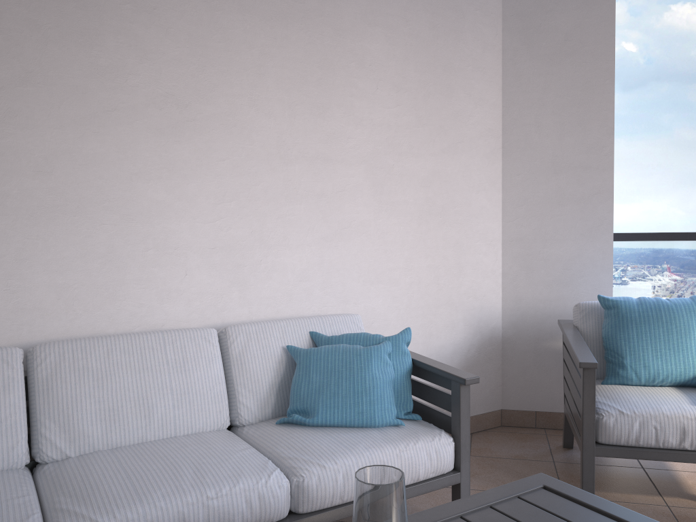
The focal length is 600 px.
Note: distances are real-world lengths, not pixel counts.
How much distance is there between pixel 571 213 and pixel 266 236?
173 centimetres

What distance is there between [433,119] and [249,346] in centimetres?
155

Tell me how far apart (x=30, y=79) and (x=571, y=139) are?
2.63 m

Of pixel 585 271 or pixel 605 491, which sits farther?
pixel 585 271

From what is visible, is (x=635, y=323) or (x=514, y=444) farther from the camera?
(x=514, y=444)

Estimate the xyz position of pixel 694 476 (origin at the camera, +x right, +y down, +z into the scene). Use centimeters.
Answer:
(158, 98, 274)

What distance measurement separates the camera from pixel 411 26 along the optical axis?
303 cm

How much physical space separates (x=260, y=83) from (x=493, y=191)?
1463mm

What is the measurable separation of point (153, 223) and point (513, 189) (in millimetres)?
1984

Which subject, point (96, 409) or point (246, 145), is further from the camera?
point (246, 145)

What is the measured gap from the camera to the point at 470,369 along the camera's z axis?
10.9 feet

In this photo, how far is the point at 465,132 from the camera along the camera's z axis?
3239 mm

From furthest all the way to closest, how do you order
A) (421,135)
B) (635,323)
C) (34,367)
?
(421,135), (635,323), (34,367)

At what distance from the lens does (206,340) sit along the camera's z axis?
2.31 metres

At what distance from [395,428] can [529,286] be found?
5.05ft

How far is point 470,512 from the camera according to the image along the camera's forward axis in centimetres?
141

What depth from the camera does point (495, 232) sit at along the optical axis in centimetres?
339

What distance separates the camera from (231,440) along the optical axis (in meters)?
2.10

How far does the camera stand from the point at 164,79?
94.2 inches

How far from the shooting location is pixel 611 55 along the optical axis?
3.24m

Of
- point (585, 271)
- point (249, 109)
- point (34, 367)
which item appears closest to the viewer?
point (34, 367)

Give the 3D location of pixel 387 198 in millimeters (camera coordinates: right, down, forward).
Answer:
(193, -308, 2984)

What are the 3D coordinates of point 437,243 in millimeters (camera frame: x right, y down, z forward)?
(469, -91, 3165)
